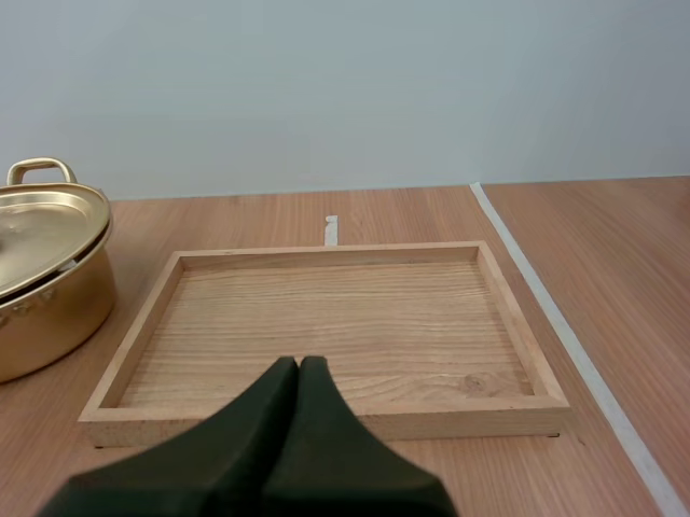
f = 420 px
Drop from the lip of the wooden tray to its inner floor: 1.6 cm
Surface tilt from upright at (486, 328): 89 degrees
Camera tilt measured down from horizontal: 36 degrees
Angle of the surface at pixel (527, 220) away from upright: 90 degrees
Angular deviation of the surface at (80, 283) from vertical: 19 degrees
